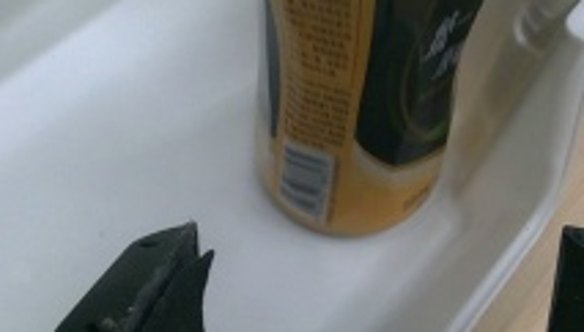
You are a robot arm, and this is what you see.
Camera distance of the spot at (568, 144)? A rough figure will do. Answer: 152 mm
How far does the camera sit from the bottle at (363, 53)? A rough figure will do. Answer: 127 mm
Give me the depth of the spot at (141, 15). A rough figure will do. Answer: 244 mm
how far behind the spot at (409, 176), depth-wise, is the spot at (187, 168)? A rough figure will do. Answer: 39 mm
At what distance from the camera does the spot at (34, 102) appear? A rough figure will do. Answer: 223 mm
